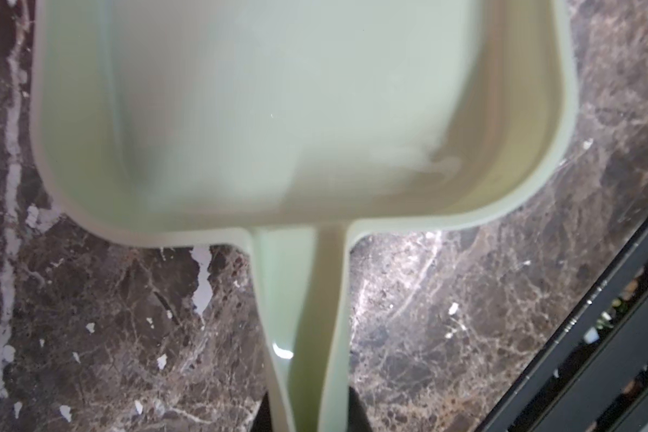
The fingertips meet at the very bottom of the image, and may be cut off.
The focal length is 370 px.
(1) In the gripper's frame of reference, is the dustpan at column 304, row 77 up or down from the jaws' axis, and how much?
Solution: 70 millimeters up
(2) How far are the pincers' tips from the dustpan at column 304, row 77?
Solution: approx. 84 millimeters
